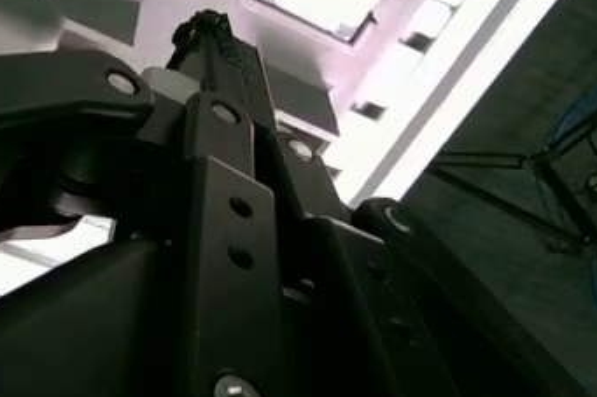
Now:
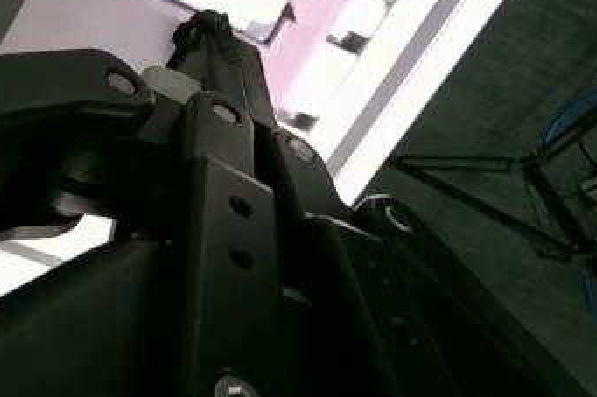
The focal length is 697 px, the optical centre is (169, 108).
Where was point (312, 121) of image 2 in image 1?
[380, 111]
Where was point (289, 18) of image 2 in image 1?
[372, 21]
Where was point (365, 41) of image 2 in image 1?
[430, 41]
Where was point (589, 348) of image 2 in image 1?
[596, 341]
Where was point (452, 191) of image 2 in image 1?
[467, 186]
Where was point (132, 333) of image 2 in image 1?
on the gripper
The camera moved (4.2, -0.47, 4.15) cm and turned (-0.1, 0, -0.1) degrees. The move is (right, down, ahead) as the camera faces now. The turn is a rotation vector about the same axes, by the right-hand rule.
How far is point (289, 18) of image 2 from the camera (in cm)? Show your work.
Same point in image 1: (372, 21)
Lens distortion: small
Without the rotation = (372, 21) rotated by (0.1, 0, 0.1) degrees = (372, 20)
Shift in x = 372 - 289 = 83 px
Pixels from centre = 372 - 169 = 203 px
Depth = (focal length * move right - pixels from centre * move ahead) / shift = (697 * 4.2 - 203 * 4.15) / 83 = (2927.4 - 842.45) / 83 = 2084.95 / 83 = 25.1 cm
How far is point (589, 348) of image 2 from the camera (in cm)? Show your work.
Same point in image 1: (596, 341)
Lens distortion: too large to triangulate
Depth ≈ 155.9 cm
